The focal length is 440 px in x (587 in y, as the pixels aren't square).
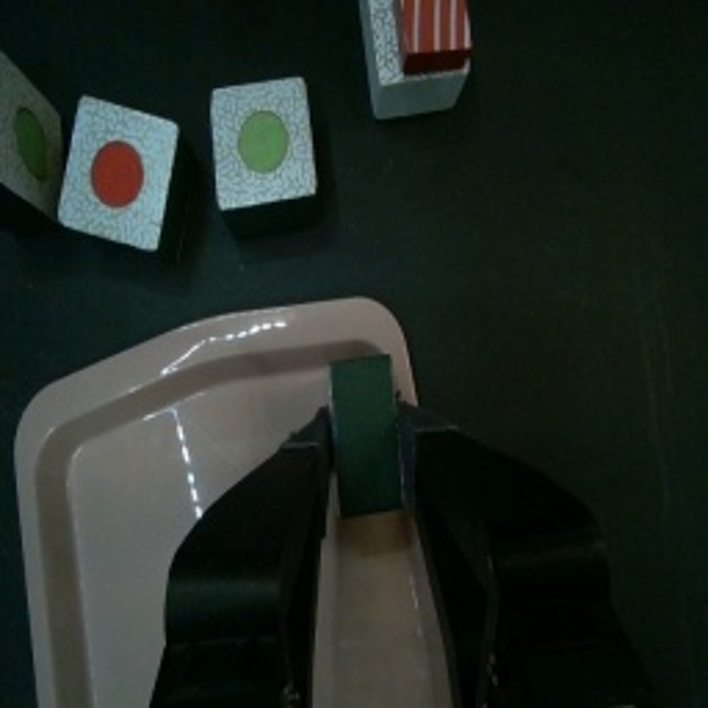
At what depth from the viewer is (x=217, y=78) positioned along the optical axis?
170 mm

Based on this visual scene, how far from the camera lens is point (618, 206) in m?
0.177

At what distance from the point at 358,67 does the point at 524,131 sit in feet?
0.231

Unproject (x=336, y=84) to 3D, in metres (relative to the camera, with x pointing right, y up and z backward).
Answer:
(-0.008, 0.082, -0.172)

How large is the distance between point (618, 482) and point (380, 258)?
0.115m

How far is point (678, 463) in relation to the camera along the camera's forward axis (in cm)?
17.2

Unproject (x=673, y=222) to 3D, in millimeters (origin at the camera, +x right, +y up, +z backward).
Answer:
(132, 42, -178)

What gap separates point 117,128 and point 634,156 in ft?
0.655

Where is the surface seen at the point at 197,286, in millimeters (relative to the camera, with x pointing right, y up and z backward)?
(-59, 20, -163)

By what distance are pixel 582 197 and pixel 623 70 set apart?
0.046m

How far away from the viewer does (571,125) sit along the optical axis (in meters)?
0.178

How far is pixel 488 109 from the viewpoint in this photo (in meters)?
0.176

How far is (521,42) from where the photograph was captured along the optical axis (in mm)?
178

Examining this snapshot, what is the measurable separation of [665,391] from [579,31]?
117 millimetres

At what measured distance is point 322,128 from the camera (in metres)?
0.170

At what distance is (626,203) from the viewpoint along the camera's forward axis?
0.581 ft

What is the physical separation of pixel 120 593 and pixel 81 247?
96 mm

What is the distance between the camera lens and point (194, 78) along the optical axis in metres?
0.169
